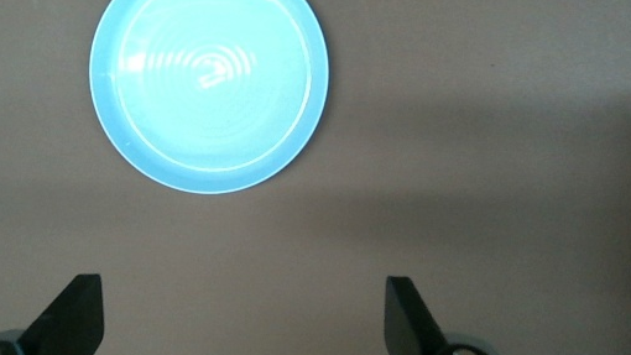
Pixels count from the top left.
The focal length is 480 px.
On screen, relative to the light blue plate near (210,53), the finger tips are lower.
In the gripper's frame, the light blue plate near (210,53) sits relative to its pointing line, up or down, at 96 millimeters up.
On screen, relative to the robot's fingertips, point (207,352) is lower.
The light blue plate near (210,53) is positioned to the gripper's left.
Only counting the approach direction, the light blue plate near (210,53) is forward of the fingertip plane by 223 millimeters.
